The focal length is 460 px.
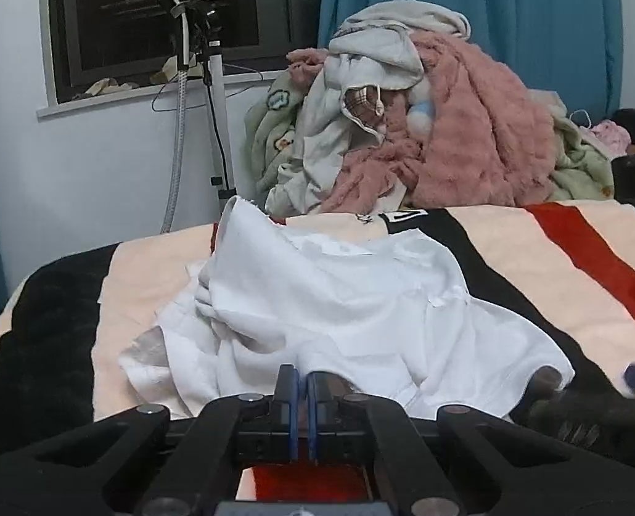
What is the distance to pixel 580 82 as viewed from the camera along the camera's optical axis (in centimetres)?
175.0

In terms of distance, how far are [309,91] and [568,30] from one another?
4.310ft

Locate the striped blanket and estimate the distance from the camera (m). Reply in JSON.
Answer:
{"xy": [576, 256], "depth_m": 0.489}

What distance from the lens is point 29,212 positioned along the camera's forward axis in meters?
1.532

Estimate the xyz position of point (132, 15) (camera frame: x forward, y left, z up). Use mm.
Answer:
(1497, 702, 941)

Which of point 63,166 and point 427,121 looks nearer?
point 427,121

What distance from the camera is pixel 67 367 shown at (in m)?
0.308

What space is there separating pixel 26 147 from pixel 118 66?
1.542 ft

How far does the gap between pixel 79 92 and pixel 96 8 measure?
343 mm

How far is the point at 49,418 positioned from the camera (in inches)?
9.98

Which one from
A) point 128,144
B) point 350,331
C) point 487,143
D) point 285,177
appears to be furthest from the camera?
point 128,144

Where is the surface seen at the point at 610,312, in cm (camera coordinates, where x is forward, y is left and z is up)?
(37.9, -28.5, -5.1)

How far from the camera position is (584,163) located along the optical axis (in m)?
1.263

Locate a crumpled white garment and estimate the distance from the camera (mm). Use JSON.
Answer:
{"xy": [335, 306], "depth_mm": 265}

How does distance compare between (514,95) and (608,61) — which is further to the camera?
(608,61)

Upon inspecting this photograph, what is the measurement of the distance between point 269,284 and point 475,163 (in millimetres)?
915

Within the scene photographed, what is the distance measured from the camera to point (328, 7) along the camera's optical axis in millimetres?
1432

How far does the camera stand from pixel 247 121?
146.0 centimetres

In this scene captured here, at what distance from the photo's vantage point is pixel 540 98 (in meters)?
1.550
